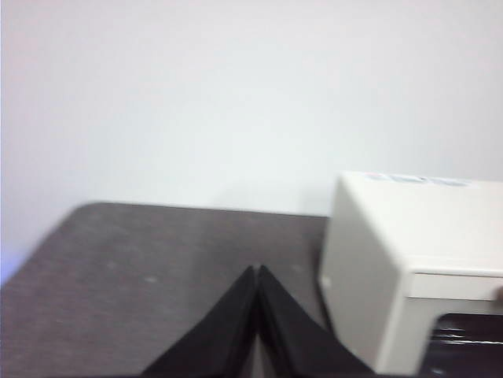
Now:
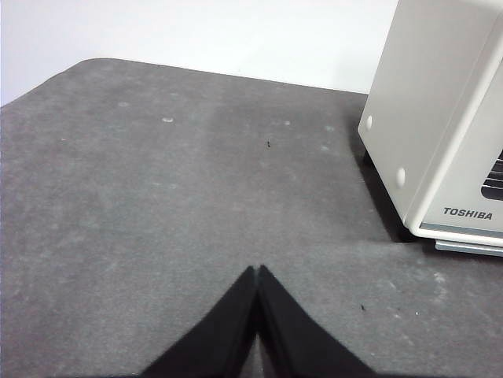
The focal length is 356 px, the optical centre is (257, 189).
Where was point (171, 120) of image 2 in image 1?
[154, 280]
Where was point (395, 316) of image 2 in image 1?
out of view
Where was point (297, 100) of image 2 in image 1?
[268, 234]
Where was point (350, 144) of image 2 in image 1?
[315, 287]
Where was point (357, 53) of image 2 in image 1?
[318, 185]
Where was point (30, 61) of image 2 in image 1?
[24, 210]
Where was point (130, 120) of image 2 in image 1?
[118, 286]
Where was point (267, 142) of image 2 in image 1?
hidden
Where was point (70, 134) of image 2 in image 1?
[64, 313]
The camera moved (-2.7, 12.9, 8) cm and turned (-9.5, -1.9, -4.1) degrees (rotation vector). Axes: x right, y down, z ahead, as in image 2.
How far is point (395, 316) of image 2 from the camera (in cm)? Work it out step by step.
Same point in image 1: out of view, so can't triangulate
Depth ≈ 26.2 cm
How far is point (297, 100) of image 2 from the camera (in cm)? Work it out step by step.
Same point in image 1: (268, 234)
Lens distortion: small
Without the rotation = (268, 234) rotated by (9.5, 1.9, 4.1) degrees = (279, 176)
Shift in y = 176 - 100 = 76 px
Pixels from centre = 176 - 189 = -13 px
Depth = (focal length × move down - pixels from centre × move ahead) / shift = (356 × 12.9 - (-13) × 8) / 76 = (4592.4 - (-104)) / 76 = 4696.4 / 76 = 61.8 cm
